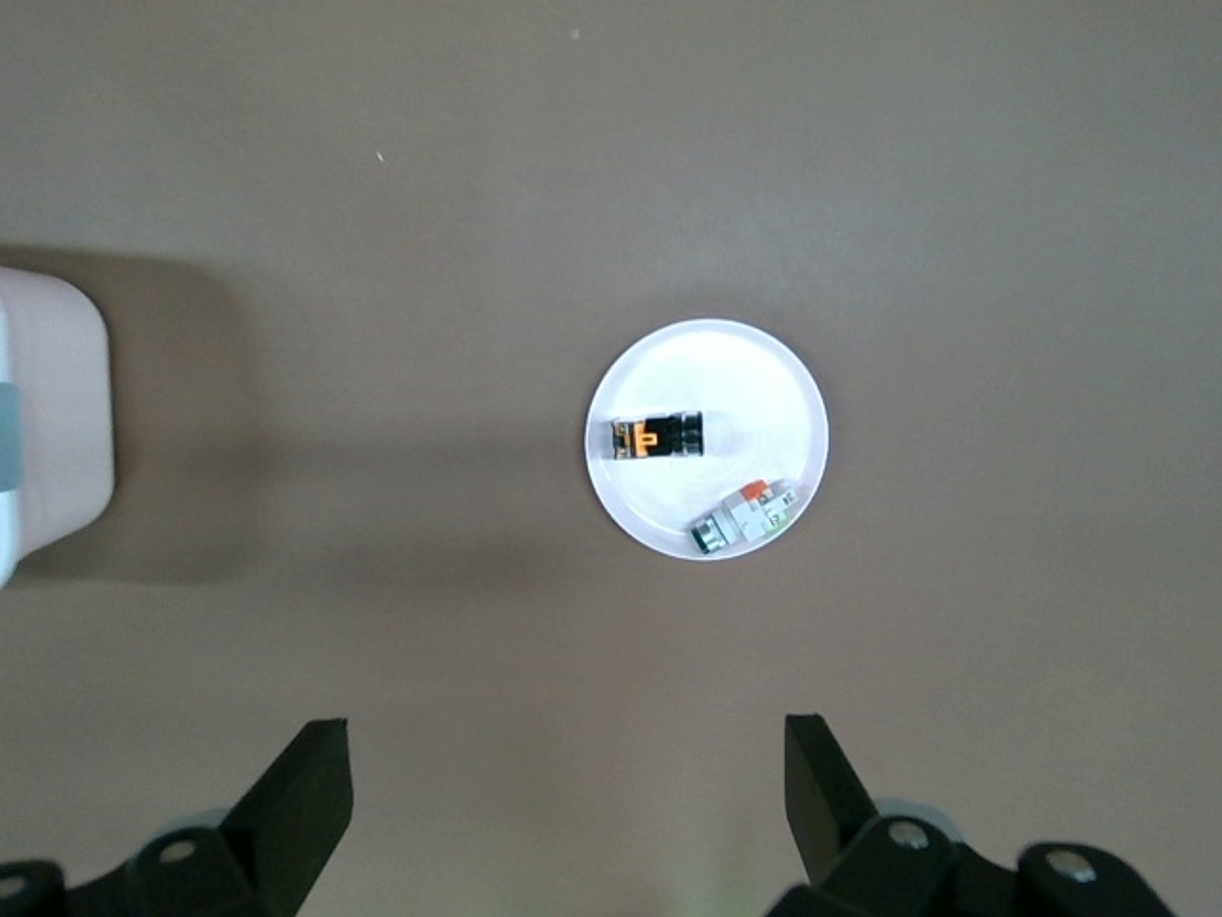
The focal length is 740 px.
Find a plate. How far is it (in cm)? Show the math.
Position in the image: (718, 367)
Edge pixels: (587, 439), (827, 439)
Size in pixels = 827 − 587 = 240 px
Actual size ≈ 18.3 cm
Depth = focal length × actual size / size in pixels = 740 × 18.3 / 240 = 56.4 cm
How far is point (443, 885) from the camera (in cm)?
64.1
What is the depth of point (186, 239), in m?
0.553
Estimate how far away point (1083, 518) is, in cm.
58.5
